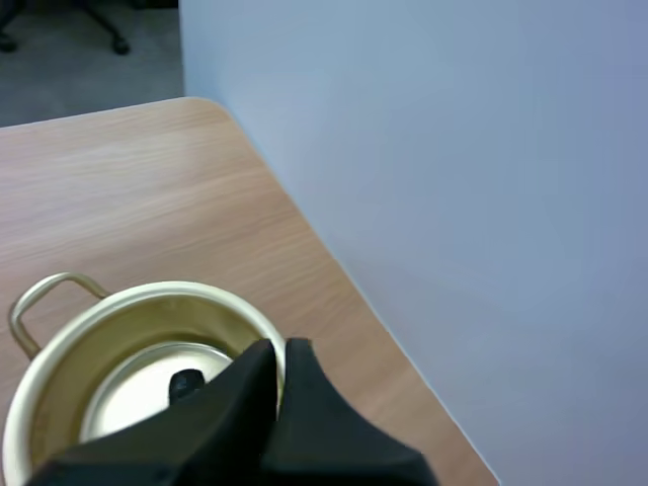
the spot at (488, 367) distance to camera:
288 millimeters
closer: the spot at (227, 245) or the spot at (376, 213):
The spot at (376, 213)
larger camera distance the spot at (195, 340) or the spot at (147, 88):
The spot at (147, 88)
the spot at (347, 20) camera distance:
269 millimeters
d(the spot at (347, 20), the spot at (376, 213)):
145 millimeters
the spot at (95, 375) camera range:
278 millimeters
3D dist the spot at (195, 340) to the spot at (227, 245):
117 millimeters
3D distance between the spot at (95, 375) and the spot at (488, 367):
284 millimeters
